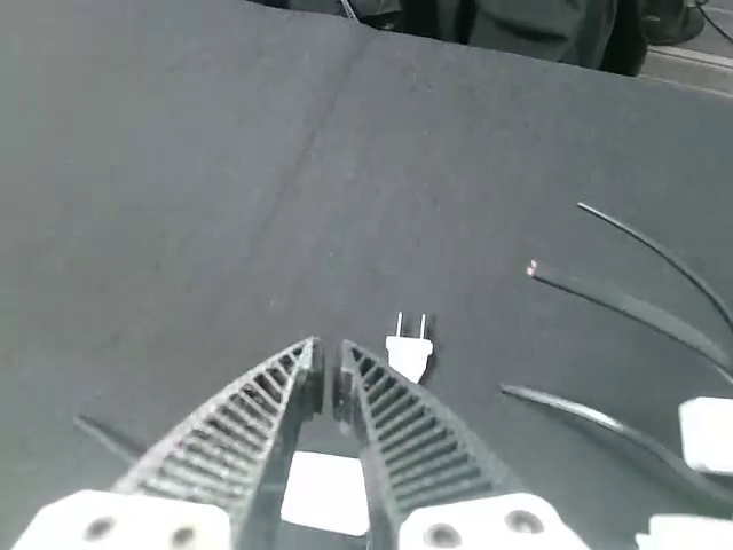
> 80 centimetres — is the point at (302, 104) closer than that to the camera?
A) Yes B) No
A) Yes
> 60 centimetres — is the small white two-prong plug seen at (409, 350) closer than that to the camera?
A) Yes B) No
A) Yes
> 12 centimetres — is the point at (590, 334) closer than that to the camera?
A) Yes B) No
B) No
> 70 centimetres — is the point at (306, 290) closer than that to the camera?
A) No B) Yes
B) Yes
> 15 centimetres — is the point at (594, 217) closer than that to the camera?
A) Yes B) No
B) No
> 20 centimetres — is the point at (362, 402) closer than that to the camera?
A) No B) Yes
B) Yes
